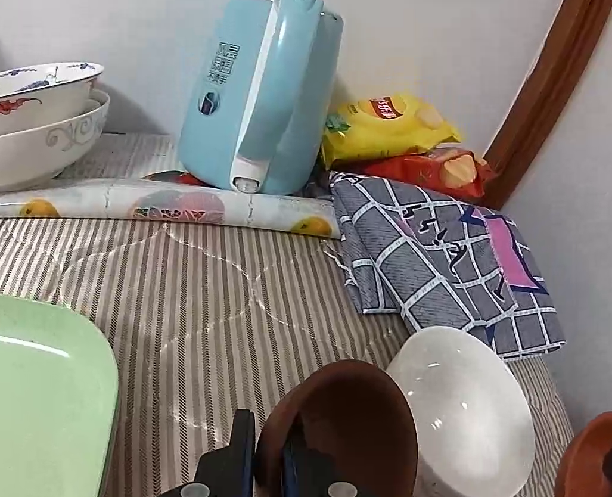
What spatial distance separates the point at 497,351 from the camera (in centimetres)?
32.6

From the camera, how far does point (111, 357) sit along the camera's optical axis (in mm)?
155

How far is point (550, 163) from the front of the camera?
500 mm

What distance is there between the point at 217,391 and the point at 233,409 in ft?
0.049

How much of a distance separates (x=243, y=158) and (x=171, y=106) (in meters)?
0.184

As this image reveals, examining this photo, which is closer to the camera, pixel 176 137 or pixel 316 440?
pixel 316 440

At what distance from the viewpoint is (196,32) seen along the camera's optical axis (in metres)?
0.372

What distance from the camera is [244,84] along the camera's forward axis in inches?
11.56

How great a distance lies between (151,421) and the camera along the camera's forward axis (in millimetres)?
176

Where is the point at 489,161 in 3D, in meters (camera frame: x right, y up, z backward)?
(0.324, 0.168, -0.584)

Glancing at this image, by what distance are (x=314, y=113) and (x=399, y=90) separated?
217 mm

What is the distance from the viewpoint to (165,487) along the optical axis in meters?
0.151

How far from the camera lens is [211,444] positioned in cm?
17.8

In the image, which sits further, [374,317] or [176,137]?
[176,137]

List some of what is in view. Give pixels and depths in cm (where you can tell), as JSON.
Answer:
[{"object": "white bowl", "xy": [466, 421], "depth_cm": 22.4}, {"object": "folded checked cloth", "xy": [443, 259]}, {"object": "rolled oilcloth", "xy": [80, 208], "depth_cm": 26.5}, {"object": "dark brown saucer", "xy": [348, 438], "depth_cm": 12.7}, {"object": "blue kettle", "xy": [265, 92], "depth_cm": 24.6}]

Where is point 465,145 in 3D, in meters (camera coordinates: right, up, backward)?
(0.272, 0.187, -0.574)

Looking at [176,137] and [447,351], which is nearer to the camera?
[447,351]

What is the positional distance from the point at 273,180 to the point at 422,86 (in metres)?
0.303
